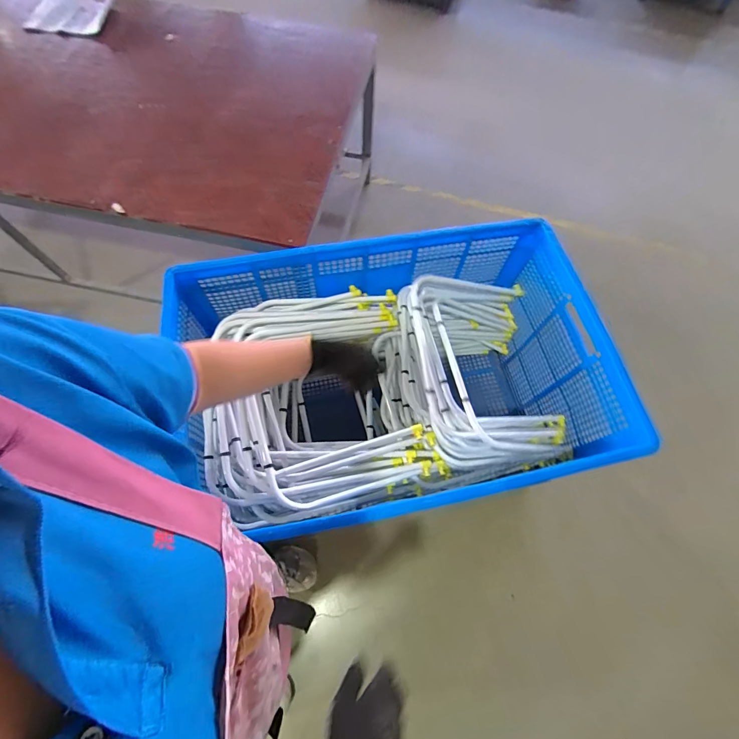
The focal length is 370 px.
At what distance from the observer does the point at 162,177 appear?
1065mm

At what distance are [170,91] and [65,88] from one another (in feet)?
1.037

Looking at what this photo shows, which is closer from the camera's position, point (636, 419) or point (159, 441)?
point (159, 441)

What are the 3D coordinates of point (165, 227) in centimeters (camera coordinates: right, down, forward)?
(-57.2, -39.8, 102.7)

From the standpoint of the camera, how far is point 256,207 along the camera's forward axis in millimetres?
1077

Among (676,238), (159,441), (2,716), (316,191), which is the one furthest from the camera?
(676,238)

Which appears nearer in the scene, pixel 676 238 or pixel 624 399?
pixel 624 399

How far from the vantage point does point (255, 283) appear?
1050 millimetres

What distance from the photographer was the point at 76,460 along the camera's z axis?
0.192 meters

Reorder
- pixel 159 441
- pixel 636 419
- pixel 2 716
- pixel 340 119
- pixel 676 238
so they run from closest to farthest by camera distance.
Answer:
pixel 2 716 → pixel 159 441 → pixel 636 419 → pixel 340 119 → pixel 676 238

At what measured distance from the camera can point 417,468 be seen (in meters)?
0.917

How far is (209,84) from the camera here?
4.232 ft

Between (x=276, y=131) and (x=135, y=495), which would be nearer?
(x=135, y=495)

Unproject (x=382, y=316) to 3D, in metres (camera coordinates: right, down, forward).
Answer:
(0.038, -0.158, 1.094)

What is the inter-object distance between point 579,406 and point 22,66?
213.5 cm

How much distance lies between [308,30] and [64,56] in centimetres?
84.2

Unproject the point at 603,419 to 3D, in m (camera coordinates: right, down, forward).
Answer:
(0.605, 0.130, 0.947)

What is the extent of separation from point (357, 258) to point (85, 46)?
125.9cm

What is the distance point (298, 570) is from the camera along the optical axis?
120.0 cm

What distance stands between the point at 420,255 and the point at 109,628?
104.5cm

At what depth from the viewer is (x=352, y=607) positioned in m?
1.257

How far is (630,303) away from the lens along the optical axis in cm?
185.2

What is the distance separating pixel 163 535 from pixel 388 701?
374 millimetres
